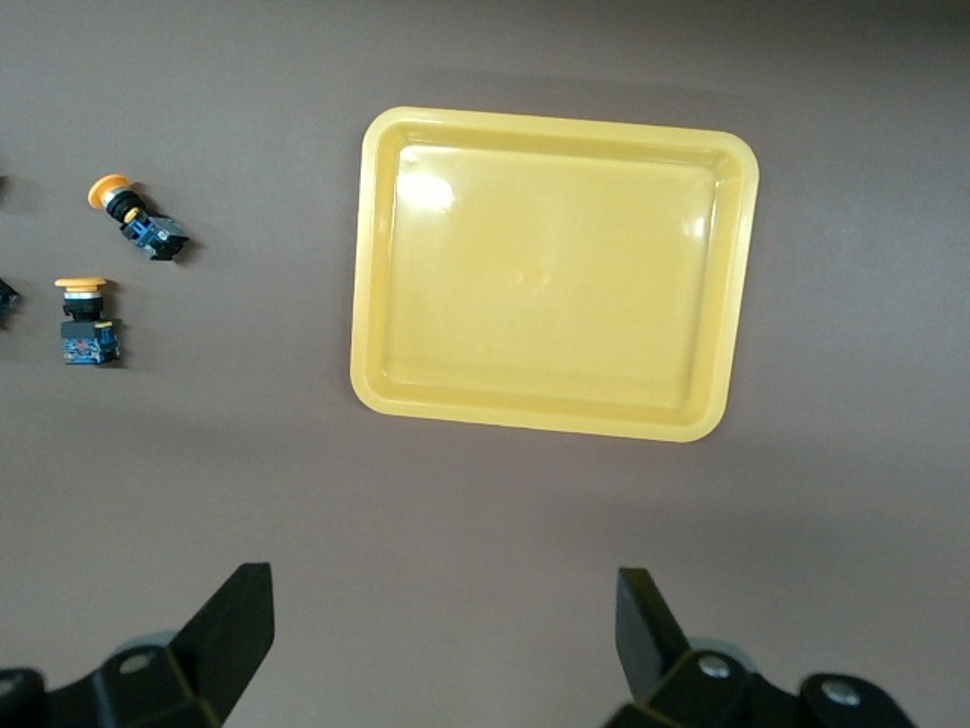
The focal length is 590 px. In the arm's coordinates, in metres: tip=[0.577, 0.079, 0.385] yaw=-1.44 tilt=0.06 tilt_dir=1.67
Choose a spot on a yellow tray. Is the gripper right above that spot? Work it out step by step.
Yellow tray: pixel (550, 264)
Spot straight below the gripper: (499, 382)
Offset right in the picture ≈ 0.048 m
Offset up in the picture ≈ 0.109 m
Picture right, in the arm's axes = (cos(yaw), sin(yaw)) = (cos(-1.44), sin(-1.44)) = (0.130, -0.991)
Picture up, in the arm's axes = (-sin(yaw), cos(yaw)) = (0.991, 0.130)
Move = offset right × picture right + offset up × picture up = 0.048 × (0.130, -0.991) + 0.109 × (0.991, 0.130) = (0.114, -0.033) m
Target = tip + move = (0.577, 0.079) + (0.114, -0.033) = (0.691, 0.046) m
Length of the move = √(0.114² + (-0.033)²) = 0.119 m
Lined up (within 0.02 m)? 0.119 ≥ 0.02, so no
